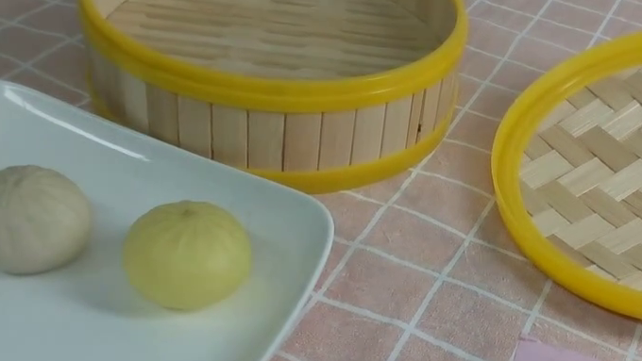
How distant is the spot at pixel (193, 358) from the spot at pixel (575, 229)? Answer in cm.
Answer:
21
What's the range from the camera to the spot at pixel (32, 233)? Answer in cm.
Answer:
38
how far away is the spot at pixel (506, 192) from the camera in this shot
Answer in cm.
Answer:
47
How far is the spot at pixel (294, 130) located from the spot at pixel (353, 309)? Answer in cm.
Answer:
10
Estimate depth: the spot at pixel (575, 229). Answer in cm.
Answer:
45
